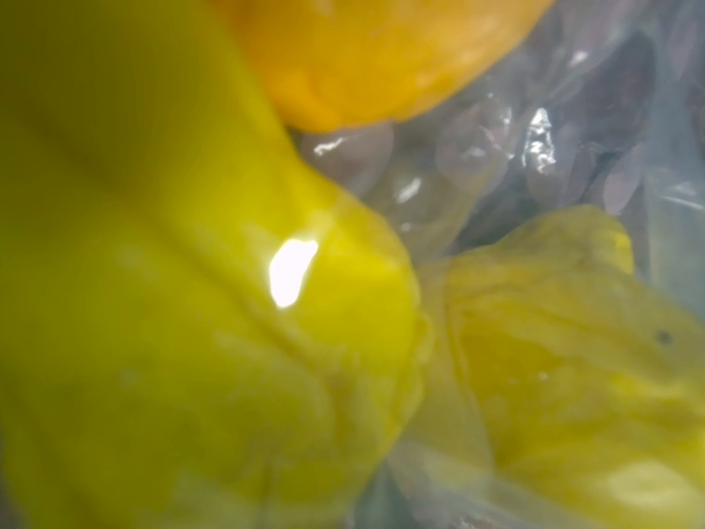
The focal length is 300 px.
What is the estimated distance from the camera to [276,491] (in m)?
0.06

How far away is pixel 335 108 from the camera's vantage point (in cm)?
5.6

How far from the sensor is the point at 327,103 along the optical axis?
5.5 cm

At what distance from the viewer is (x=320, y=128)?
5.9 cm

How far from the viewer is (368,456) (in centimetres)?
6.9
